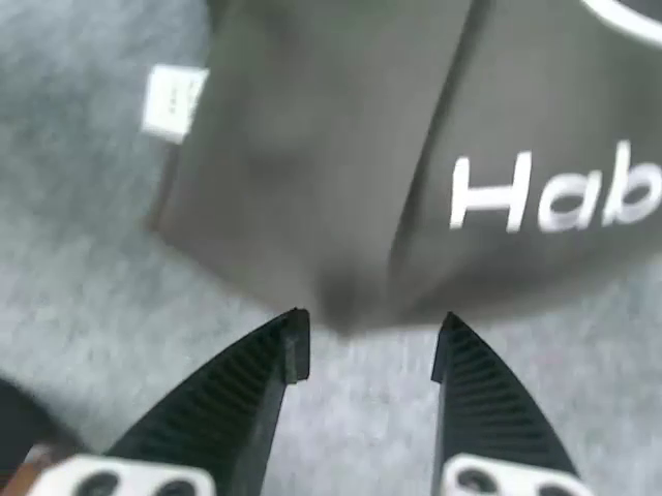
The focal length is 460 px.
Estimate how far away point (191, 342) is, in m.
0.19
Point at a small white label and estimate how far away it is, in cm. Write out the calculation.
Position in the image: (174, 101)
Endpoints: (157, 137), (180, 66)
Span in the image = √((180 - 157)² + (137 - 66)²) = 75 px
Physical span ≈ 2.4 cm
Distance from the camera = focal length × physical span / span in the image = 460 × 2.4 / 75 = 14.7 cm
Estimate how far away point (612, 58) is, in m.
0.13
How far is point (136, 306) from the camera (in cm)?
18.3
